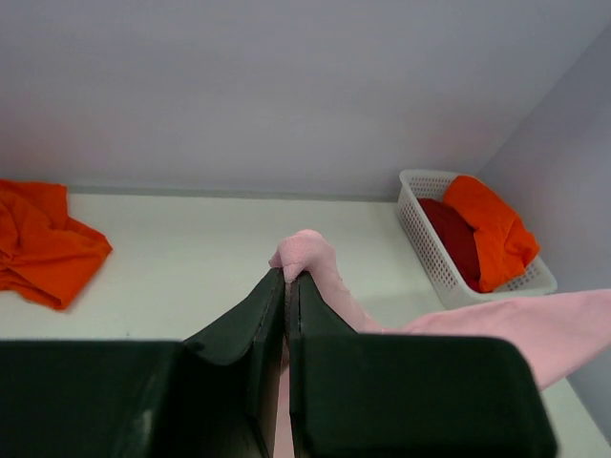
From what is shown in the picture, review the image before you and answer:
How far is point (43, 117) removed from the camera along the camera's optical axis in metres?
0.576

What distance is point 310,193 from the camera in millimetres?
879

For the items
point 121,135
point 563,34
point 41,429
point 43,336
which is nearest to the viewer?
point 41,429

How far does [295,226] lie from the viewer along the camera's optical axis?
31.00 inches

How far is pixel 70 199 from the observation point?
65.7 centimetres

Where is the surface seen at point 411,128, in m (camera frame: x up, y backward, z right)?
(0.230, -0.802, 0.238)

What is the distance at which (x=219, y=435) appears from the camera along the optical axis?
0.059 m

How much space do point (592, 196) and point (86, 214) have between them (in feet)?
3.189

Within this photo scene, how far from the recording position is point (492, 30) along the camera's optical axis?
658 millimetres

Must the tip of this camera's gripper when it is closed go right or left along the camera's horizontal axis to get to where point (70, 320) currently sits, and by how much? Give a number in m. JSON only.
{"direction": "left", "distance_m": 0.328}

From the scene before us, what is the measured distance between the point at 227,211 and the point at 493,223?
568 millimetres

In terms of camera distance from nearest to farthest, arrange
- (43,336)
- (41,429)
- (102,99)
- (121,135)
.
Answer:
1. (41,429)
2. (43,336)
3. (102,99)
4. (121,135)

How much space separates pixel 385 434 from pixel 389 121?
80.2 cm

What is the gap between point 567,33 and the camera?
27.85 inches

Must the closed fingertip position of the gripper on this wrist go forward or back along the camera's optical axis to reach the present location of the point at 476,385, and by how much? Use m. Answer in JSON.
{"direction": "back", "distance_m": 0.118}

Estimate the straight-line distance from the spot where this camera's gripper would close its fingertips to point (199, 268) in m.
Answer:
0.534

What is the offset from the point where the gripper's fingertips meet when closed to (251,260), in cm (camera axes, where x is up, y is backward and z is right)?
(-3.0, -54.9, -8.8)

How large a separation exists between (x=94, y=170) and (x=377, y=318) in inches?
23.28

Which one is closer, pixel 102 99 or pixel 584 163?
pixel 102 99

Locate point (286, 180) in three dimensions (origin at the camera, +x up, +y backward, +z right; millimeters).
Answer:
(120, -831, -33)

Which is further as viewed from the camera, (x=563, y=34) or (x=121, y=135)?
(x=563, y=34)

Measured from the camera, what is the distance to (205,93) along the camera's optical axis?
24.26 inches

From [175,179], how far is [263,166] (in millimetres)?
179

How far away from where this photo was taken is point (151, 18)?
0.506m

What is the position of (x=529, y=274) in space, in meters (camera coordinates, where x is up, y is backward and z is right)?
(-0.086, -0.809, 0.498)

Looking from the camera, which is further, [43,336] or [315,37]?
[315,37]

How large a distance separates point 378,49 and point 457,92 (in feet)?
0.736
